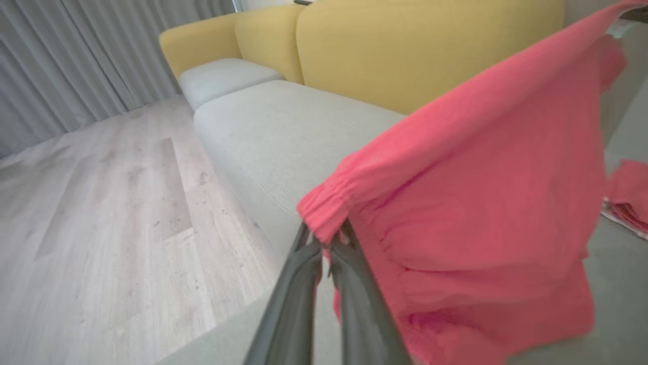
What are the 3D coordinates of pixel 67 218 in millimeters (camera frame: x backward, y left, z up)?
(-1286, 1401, -139)

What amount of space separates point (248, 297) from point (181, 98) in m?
2.81

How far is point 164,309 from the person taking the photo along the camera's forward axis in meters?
0.80

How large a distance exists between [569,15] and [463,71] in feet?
1.04

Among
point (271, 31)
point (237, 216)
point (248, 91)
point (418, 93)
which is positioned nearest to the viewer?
point (418, 93)

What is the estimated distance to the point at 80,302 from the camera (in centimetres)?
85.6

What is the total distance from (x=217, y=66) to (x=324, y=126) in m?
1.67

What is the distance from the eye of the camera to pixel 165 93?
2.90m

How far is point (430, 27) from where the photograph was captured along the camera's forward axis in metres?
0.69

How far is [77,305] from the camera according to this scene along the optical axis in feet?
2.78

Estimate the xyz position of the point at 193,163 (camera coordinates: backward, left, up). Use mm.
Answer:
(-1534, 812, 183)

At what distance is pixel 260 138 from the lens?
2.678 feet

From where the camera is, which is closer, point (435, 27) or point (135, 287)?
point (435, 27)

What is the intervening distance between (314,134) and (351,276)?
725mm

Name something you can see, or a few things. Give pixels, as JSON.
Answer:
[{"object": "garment", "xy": [481, 202]}]

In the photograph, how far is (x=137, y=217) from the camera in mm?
1196

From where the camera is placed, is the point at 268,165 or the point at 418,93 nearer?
the point at 268,165

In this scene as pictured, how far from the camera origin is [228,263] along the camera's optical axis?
0.90m
